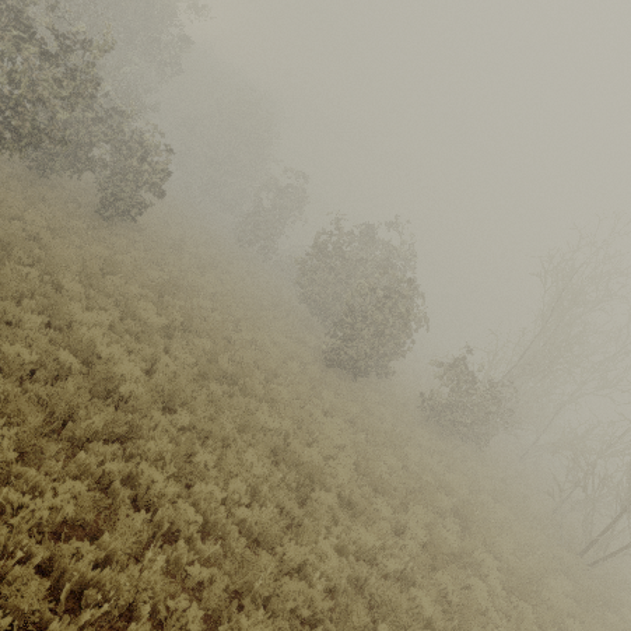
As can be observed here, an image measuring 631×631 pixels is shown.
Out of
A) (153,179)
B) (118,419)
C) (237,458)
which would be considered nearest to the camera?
(118,419)

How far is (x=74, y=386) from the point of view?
6559 mm

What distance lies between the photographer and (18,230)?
10.9 m

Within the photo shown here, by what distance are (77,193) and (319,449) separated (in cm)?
1520

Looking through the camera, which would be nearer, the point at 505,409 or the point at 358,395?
the point at 358,395

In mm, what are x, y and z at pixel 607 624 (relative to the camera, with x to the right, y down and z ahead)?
(7179, 7650, 11697)

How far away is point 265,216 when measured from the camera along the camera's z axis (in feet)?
110

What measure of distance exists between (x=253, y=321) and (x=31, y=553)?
1306 centimetres

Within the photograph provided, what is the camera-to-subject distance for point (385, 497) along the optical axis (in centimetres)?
1056

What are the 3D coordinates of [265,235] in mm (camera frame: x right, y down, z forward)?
(-3839, -5941, 33134)

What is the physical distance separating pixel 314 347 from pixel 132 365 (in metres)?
12.9

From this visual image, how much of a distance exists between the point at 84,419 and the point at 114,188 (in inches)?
521

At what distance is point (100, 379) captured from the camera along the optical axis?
756cm

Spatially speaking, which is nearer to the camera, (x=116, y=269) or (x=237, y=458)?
(x=237, y=458)

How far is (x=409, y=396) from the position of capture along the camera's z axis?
23.2m

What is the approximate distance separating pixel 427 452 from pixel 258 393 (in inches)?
344

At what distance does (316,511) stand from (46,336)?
590cm

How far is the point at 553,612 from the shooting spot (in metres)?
10.7

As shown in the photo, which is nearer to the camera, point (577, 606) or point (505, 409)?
point (577, 606)

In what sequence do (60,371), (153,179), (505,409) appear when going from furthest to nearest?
1. (505,409)
2. (153,179)
3. (60,371)

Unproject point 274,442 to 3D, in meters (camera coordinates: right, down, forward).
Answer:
(-0.93, 2.82, 9.88)

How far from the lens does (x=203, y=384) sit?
10171mm

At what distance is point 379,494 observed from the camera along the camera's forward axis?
10958 mm
